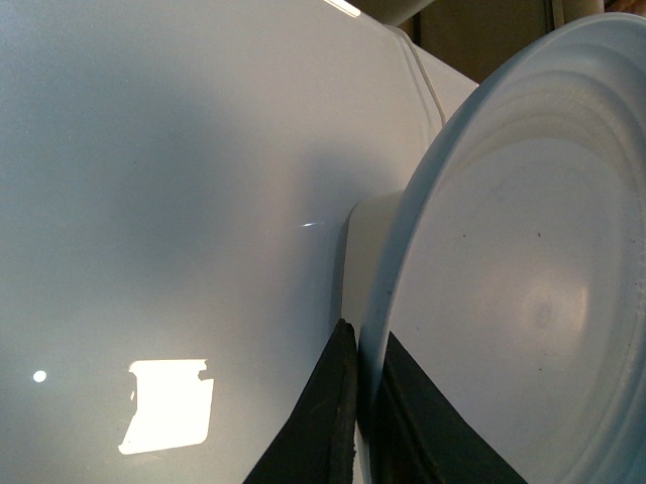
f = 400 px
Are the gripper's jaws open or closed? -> Closed on the rim
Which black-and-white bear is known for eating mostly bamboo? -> The giant panda eats mostly bamboo.
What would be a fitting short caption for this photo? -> Gripper at the rim of a pale round dish
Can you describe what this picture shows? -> Dark gripper fingers hold the rim of a pale, round, plate-like object above a smooth light surface with bright patches of light on it.
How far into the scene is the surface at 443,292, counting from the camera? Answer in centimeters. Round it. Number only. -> 12
